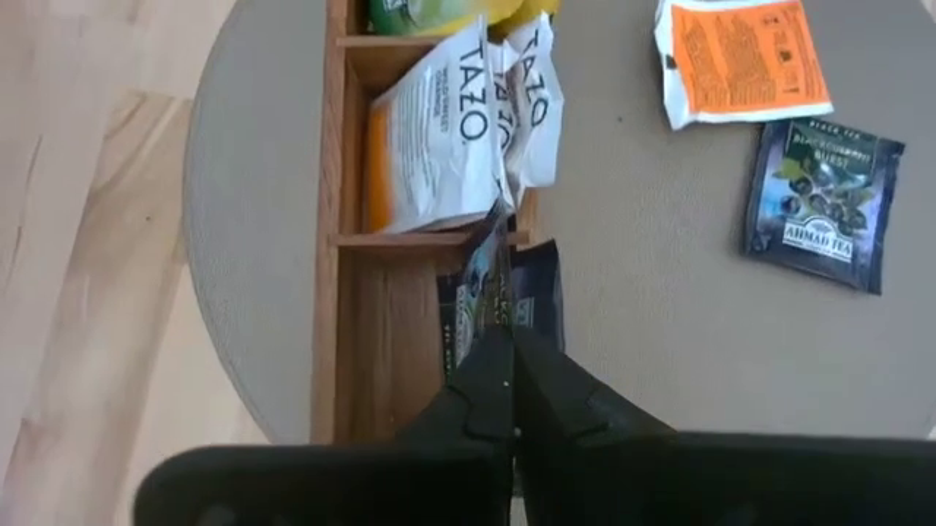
Test: the dark blue tea packet located at <824, 183> width greater than 80 millimeters?
Answer: no
Compute the depth of the dark blue tea packet located at <824, 183> in camera coordinates. Answer in a sentence.
Answer: That's 216 millimeters.
The orange tea packet located at <742, 73> and the white packet located at <433, 177>: which of them is farther from the lens? Answer in a sentence.
Answer: It would be the orange tea packet.
Please give distance of the wooden tray located at <378, 341> from the dark blue tea packet located at <824, 183>. Tell me briefly.
Answer: roughly 215 millimeters
Estimate the distance between the camera and the wooden tray. Tell me briefly.
Answer: Roughly 202 millimeters.
